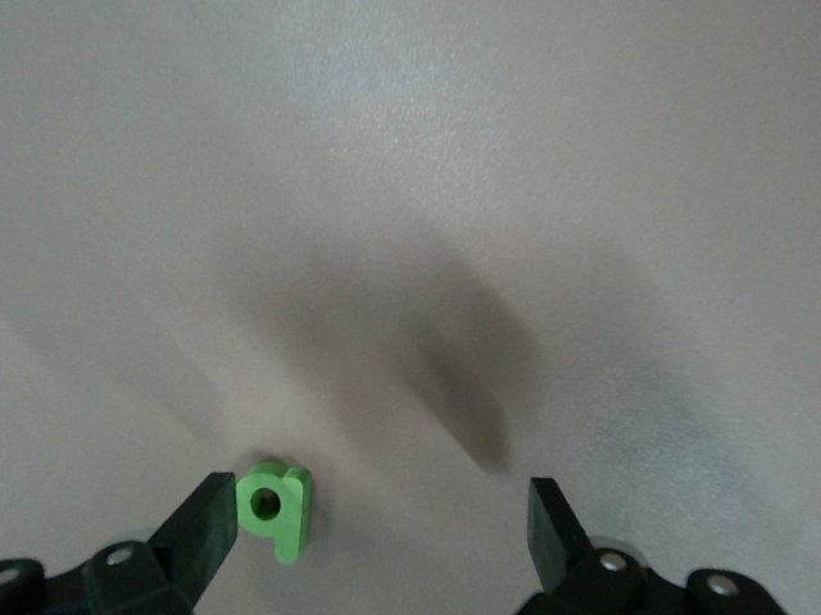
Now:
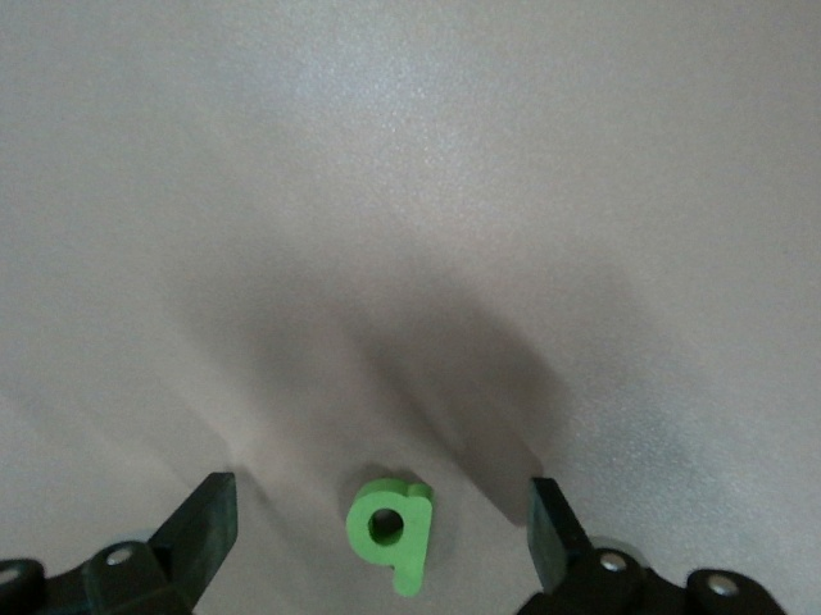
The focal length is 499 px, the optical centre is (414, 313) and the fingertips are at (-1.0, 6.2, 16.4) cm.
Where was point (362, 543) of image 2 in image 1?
[246, 518]
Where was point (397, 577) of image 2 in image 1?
[277, 547]
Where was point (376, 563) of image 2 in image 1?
[259, 534]
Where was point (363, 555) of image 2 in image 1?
[248, 527]
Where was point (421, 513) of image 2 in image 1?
[294, 492]
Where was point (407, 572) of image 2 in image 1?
[285, 542]
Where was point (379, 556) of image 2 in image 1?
[261, 529]
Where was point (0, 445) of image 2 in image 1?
out of view
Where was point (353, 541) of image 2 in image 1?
[241, 515]
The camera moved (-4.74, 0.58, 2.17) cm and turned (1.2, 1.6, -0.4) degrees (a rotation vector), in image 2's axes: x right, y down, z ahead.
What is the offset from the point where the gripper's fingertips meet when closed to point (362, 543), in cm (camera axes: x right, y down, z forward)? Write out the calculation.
In image 1: (246, 518)
Lens distortion: small
Without the rotation = (246, 518) rotated by (-1.2, -1.6, 0.4) degrees = (227, 531)
Parallax in x = 227 - 362 = -135 px
Pixels from centre = 227 - 414 = -187 px
Depth = (focal length * move right - pixels from centre * move ahead) / parallax = (499 * (-4.74) - (-187) * 2.17) / (-135) = (-2365.26 - (-405.79)) / (-135) = -1959.47 / (-135) = 14.5 cm
Right of the camera = (x - centre x) * depth / focal length = (362 - 414) * 14.5 / 499 = -1.5 cm
Down from the camera = (y - centre y) * depth / focal length = (543 - 313) * 14.5 / 499 = 6.7 cm
Offset = (right, down, depth) - fingertips = (-1.5, 6.7, 14.5) - (-1.0, 6.2, 16.4) = (-0.5, 0.5, -1.9) cm
Between the fingers? yes
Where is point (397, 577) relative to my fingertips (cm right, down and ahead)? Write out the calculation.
In image 1: (277, 547)
Lens distortion: small
Without the rotation = (277, 547) rotated by (-1.2, -1.6, 0.4) degrees = (259, 561)
Parallax in x = 259 - 397 = -138 px
Pixels from centre = 259 - 414 = -155 px
Depth = (focal length * move right - pixels from centre * move ahead) / parallax = (499 * (-4.74) - (-155) * 2.17) / (-138) = (-2365.26 - (-336.35)) / (-138) = -2028.91 / (-138) = 14.7 cm
Right of the camera = (x - centre x) * depth / focal length = (397 - 414) * 14.7 / 499 = -0.5 cm
Down from the camera = (y - centre y) * depth / focal length = (577 - 313) * 14.7 / 499 = 7.8 cm
Offset = (right, down, depth) - fingertips = (-0.5, 7.8, 14.7) - (-1.0, 6.2, 16.4) = (0.5, 1.6, -1.7) cm
Between the fingers? maybe
